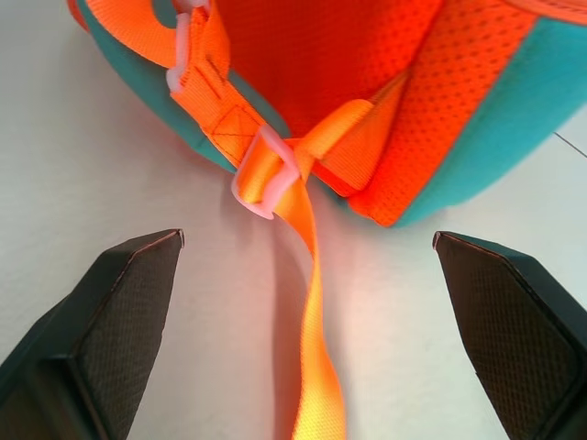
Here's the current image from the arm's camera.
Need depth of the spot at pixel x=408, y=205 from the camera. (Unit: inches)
Maybe 5.7 in.

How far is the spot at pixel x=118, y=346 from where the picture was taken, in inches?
Close to 2.5 in.

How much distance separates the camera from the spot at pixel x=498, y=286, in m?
Estimated at 0.072 m.

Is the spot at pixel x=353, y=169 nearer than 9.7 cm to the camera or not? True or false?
false

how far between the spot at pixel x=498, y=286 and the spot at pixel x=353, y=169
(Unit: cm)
Close to 7.6 cm.

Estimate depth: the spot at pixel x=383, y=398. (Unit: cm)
Roughly 13.2 cm from the viewpoint.

